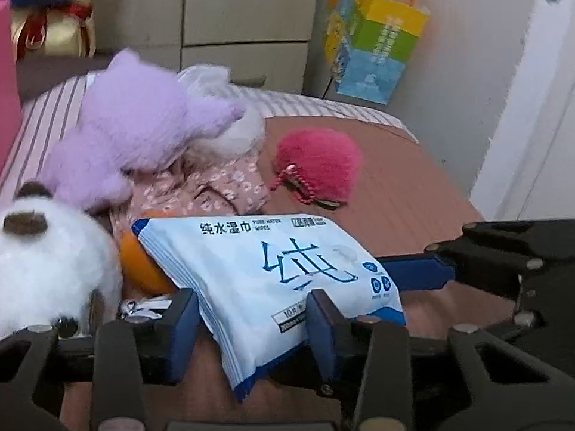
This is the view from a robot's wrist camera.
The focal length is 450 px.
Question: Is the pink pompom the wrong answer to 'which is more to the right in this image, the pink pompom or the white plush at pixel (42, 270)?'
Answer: no

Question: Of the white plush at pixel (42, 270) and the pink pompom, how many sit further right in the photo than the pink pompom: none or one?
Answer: none

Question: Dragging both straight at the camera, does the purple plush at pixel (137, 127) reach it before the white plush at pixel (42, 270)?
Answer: no

